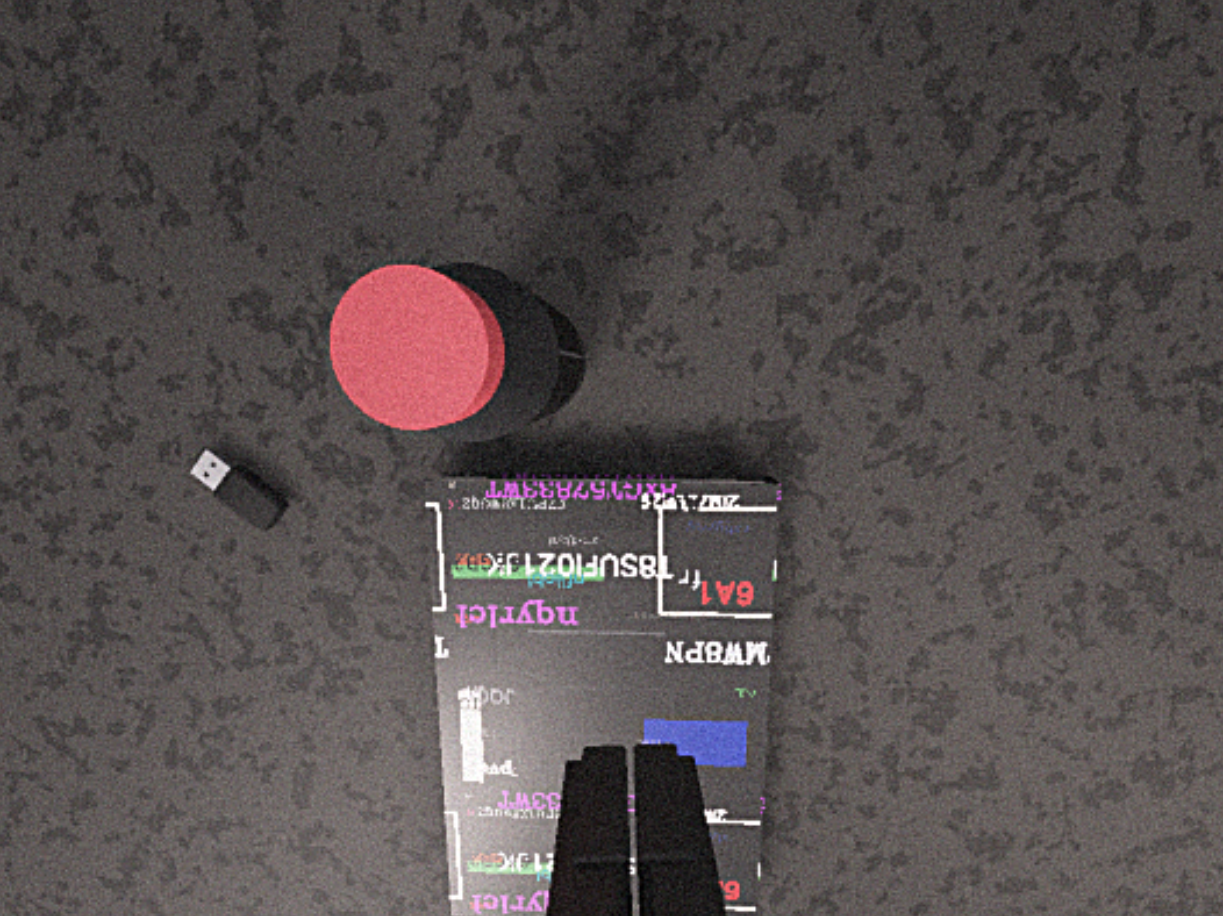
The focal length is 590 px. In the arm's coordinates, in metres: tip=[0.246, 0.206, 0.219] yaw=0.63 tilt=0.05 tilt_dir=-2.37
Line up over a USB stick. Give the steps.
USB stick: pixel (240, 489)
Where the gripper would land: (640, 569)
Error right in the picture ≈ -0.153 m
Error up in the picture ≈ 0.033 m
Picture right, in the arm's axes = (cos(yaw), sin(yaw)) = (cos(0.63), sin(0.63)) = (0.808, 0.589)
Picture up, in the arm's axes = (-sin(yaw), cos(yaw)) = (-0.589, 0.808)
Move = error right × picture right + error up × picture up = -0.153 × (0.808, 0.589) + 0.033 × (-0.589, 0.808) = (-0.143, -0.063) m
Goal = tip + move = (0.246, 0.206) + (-0.143, -0.063) = (0.103, 0.143) m
Distance to move = √((-0.143)² + (-0.063)²) = 0.156 m
Lined up before the move (within 0.02 m)? 0.156 ≥ 0.02, so no
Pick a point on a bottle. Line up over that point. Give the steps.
Bottle: pixel (454, 352)
Where the gripper would land: (640, 569)
Error right in the picture ≈ -0.031 m
Error up in the picture ≈ 0.076 m
Picture right, in the arm's axes = (cos(yaw), sin(yaw)) = (cos(0.63), sin(0.63)) = (0.808, 0.589)
Picture up, in the arm's axes = (-sin(yaw), cos(yaw)) = (-0.589, 0.808)
Move = error right × picture right + error up × picture up = -0.031 × (0.808, 0.589) + 0.076 × (-0.589, 0.808) = (-0.070, 0.043) m
Goal = tip + move = (0.246, 0.206) + (-0.070, 0.043) = (0.176, 0.249) m
Distance to move = √((-0.070)² + 0.043²) = 0.082 m
Lined up before the move (within 0.02 m)? 0.082 ≥ 0.02, so no
